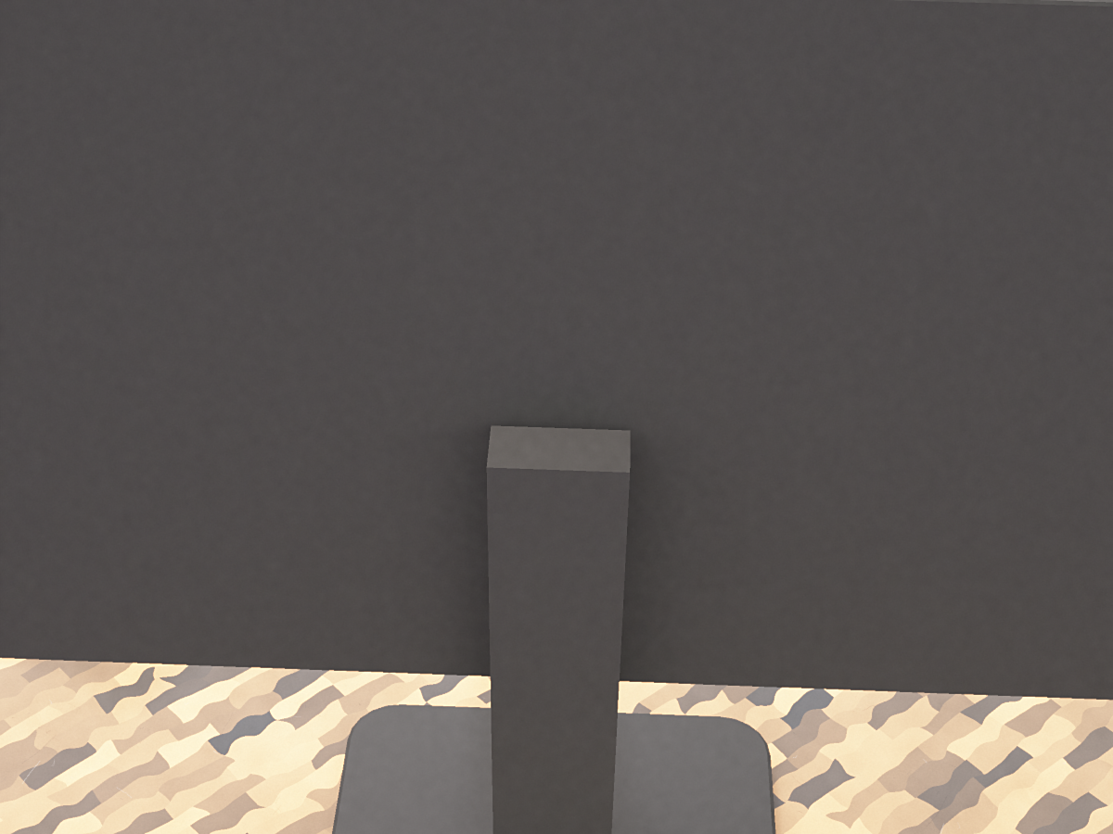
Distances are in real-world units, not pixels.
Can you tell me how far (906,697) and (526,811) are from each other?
25.4 centimetres

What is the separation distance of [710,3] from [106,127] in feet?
0.706

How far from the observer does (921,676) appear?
790mm

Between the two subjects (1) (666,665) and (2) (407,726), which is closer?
(1) (666,665)

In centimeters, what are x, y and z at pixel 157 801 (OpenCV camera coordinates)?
(-20.3, 19.6, 90.9)

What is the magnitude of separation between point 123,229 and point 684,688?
0.447 m

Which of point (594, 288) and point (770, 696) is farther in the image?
point (770, 696)

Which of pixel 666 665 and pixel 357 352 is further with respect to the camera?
pixel 666 665

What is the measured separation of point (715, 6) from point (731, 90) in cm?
3.2

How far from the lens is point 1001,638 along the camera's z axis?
772 mm

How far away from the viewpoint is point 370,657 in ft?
2.612

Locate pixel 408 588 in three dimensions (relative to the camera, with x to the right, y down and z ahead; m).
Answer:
(-0.064, 0.074, 0.768)

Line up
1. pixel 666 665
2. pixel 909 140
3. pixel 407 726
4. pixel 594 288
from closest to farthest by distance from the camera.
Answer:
pixel 909 140
pixel 594 288
pixel 666 665
pixel 407 726

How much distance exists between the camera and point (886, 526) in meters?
0.733

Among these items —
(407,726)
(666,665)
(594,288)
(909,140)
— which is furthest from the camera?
(407,726)

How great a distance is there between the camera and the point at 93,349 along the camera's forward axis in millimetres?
691

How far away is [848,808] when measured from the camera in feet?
2.987

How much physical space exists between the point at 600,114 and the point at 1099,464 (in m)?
0.252

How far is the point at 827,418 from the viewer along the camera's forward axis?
69.8 centimetres

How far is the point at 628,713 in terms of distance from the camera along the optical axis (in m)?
0.944

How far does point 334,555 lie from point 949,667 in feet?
0.896

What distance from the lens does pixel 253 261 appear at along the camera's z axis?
2.169 ft

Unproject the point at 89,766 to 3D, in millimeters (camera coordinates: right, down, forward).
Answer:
(-242, 181, 925)
